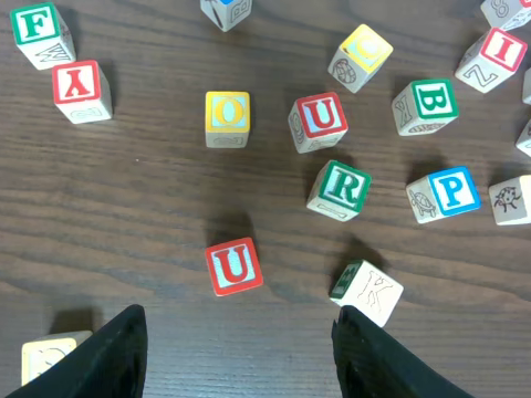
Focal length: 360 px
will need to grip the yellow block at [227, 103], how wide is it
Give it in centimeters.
about 2.9 cm
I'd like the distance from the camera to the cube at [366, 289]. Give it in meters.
about 0.219 m
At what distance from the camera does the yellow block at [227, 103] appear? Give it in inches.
about 9.4 in
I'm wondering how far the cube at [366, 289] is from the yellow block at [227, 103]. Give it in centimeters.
about 14.8 cm
